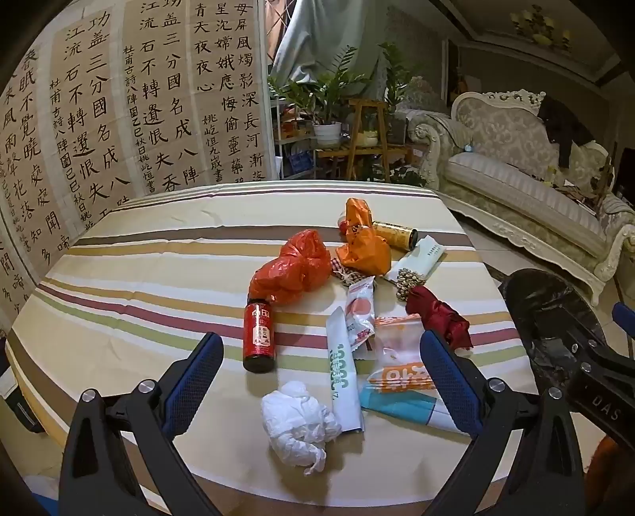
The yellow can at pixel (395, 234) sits 25.3 centimeters from the camera.
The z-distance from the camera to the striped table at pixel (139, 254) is 28.1 centimeters.
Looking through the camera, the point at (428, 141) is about 136.0 centimeters away.
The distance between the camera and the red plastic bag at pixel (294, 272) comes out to 19.1 centimeters.
